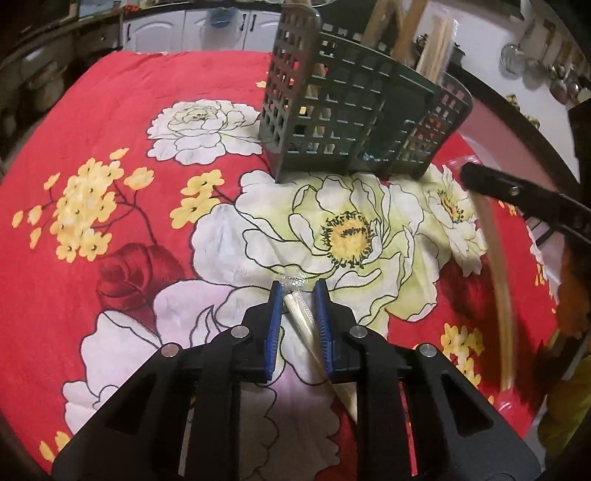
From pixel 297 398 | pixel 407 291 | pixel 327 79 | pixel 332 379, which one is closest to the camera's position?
pixel 332 379

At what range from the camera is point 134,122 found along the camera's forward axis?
158mm

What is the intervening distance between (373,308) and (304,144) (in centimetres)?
11.4

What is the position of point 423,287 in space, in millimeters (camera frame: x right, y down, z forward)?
(90, 36, 139)

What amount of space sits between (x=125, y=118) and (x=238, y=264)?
19.9cm

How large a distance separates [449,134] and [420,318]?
0.595ft

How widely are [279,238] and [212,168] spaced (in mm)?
72

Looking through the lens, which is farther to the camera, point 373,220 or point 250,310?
point 373,220

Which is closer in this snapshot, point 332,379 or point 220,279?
point 332,379

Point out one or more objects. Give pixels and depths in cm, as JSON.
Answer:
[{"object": "red floral tablecloth", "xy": [110, 147], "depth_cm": 13.6}, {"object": "dark green slotted utensil holder", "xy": [354, 114], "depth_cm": 13.7}]

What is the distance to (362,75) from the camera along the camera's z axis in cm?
10.9

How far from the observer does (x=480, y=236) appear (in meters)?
0.197

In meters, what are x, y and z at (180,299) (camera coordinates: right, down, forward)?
(-0.056, 0.031, 0.098)

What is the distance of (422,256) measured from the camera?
0.154 meters

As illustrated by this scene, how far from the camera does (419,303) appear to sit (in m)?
0.131

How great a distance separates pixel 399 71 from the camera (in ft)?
0.351

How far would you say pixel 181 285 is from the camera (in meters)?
0.102

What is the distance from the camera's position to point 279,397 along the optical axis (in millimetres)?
84
